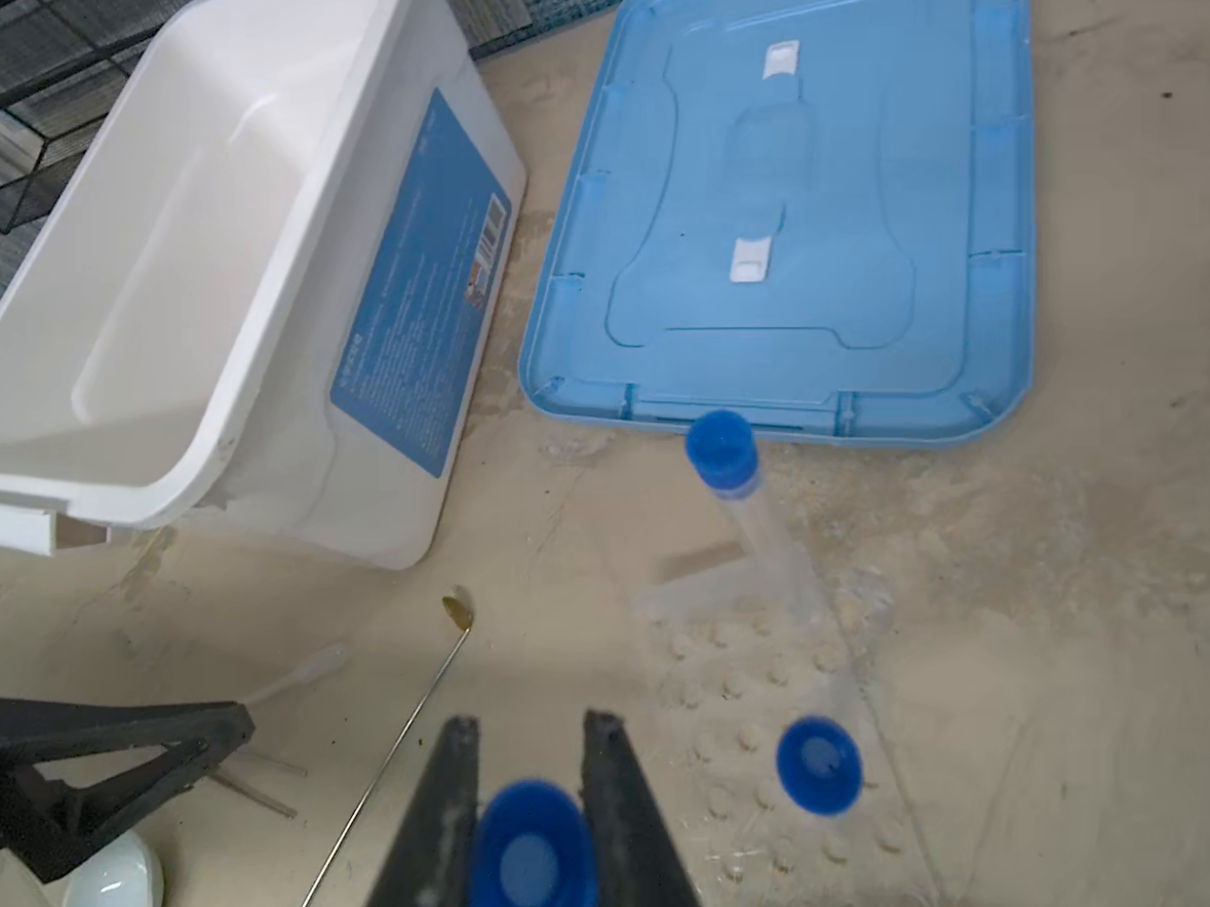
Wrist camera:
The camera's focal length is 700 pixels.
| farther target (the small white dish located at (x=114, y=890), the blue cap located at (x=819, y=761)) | The small white dish |
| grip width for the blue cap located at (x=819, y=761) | 1.6 cm |
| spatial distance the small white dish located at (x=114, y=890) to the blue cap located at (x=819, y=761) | 41.7 cm |
